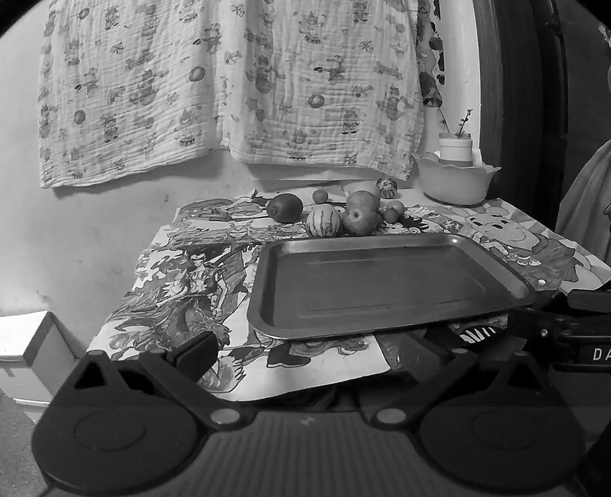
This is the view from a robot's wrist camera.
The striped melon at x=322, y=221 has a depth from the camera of 392 mm.
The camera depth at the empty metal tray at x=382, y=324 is 225 mm.
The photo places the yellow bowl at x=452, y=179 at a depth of 530 mm.
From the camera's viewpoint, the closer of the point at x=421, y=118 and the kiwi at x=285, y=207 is the kiwi at x=285, y=207.
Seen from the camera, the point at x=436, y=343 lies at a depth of 217 mm.
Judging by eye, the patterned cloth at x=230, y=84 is 459 mm from the camera.
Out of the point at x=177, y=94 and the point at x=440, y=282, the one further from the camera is the point at x=177, y=94.
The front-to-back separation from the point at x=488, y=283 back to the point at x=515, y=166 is 280 mm.
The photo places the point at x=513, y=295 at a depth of 262 mm.
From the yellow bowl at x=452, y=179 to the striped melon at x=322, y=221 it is 341 mm.
